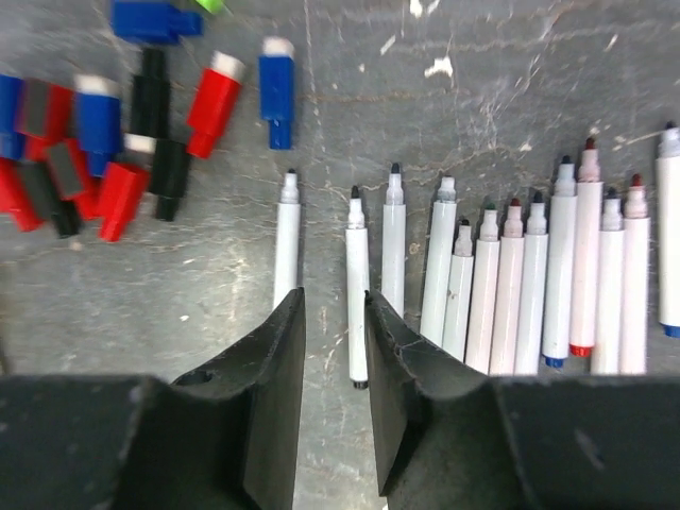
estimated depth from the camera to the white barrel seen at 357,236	172 millimeters
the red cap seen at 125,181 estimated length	35 millimeters
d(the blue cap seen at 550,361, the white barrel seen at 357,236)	96 millimeters
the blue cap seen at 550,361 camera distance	172 millimeters
